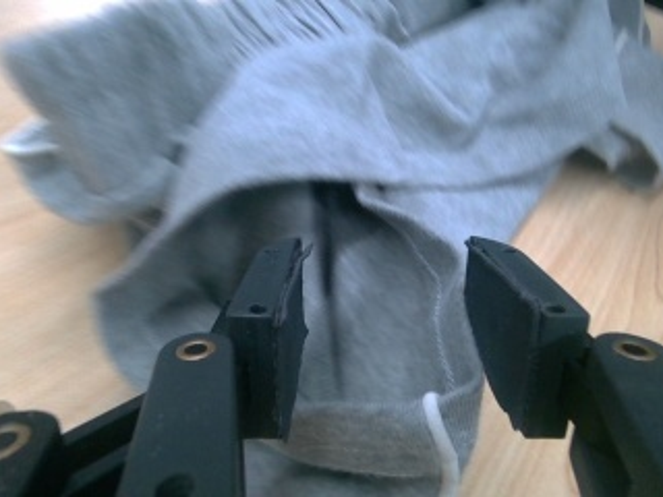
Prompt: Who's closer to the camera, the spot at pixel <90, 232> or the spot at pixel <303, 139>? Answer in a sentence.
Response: The spot at pixel <303, 139> is closer to the camera.

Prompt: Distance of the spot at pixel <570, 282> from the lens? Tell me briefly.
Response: 19.1 cm from the camera.

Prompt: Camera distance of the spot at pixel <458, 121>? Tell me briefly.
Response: Looks like 20.6 cm.

